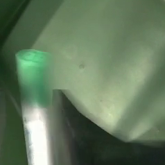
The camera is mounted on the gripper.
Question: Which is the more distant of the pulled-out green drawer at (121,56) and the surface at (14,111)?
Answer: the surface at (14,111)

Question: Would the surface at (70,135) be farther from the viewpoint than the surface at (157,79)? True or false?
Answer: false

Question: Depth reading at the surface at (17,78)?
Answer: 27.9 centimeters

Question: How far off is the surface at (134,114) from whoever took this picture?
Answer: 22.1 centimeters

